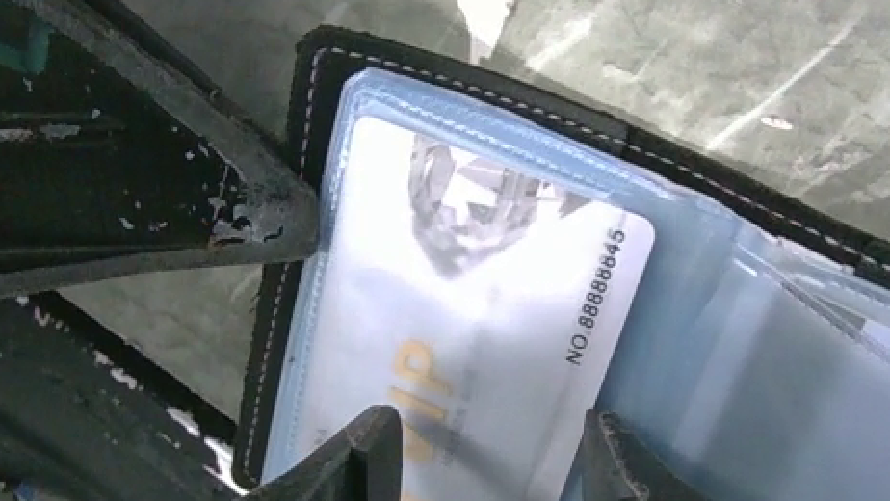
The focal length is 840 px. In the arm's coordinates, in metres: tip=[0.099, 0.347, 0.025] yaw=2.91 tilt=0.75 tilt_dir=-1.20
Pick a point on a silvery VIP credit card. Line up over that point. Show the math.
Silvery VIP credit card: at (474, 280)
Where the gripper would land: (491, 429)
Error right in the picture ≈ -0.002 m
Error up in the picture ≈ 0.027 m
Picture right, in the arm's axes = (cos(yaw), sin(yaw)) = (cos(2.91), sin(2.91)) = (-0.973, 0.230)
Picture up, in the arm's axes = (-sin(yaw), cos(yaw)) = (-0.230, -0.973)
Move = error right · picture right + error up · picture up = -0.002 · (-0.973, 0.230) + 0.027 · (-0.230, -0.973) = (-0.004, -0.027) m
Target = tip + move = (0.099, 0.347) + (-0.004, -0.027) = (0.095, 0.320) m
Length of the move = √((-0.004)² + (-0.027)²) = 0.027 m
Already lined up (within 0.02 m)? 0.027 ≥ 0.02, so no
